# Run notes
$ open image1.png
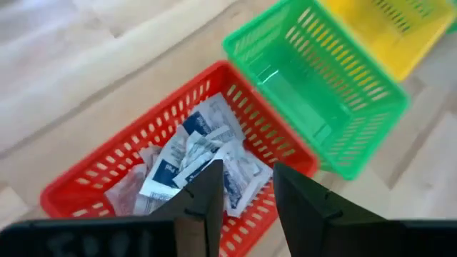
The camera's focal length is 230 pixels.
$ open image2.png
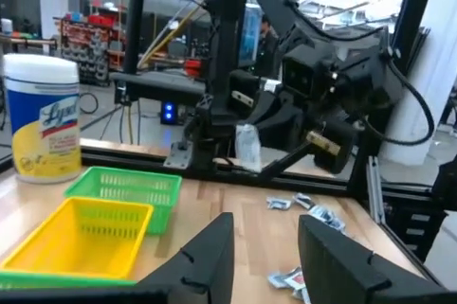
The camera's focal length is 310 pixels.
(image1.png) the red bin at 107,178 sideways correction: 10.5 cm to the left.
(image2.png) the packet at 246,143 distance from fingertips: 23.4 cm.
